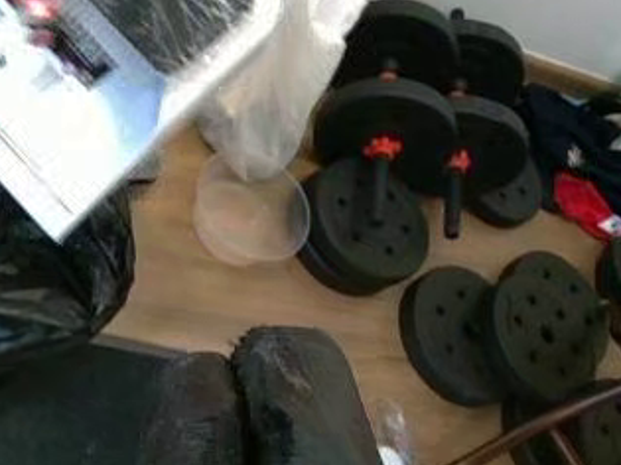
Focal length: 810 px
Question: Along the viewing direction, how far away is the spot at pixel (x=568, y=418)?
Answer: 107.6 cm

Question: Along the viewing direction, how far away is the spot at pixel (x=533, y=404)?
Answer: 118.6 cm

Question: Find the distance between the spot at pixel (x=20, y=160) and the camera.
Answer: 60.6 cm

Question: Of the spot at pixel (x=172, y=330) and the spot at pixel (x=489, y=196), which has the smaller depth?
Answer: The spot at pixel (x=172, y=330)

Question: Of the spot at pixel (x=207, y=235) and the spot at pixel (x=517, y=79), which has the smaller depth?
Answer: The spot at pixel (x=207, y=235)

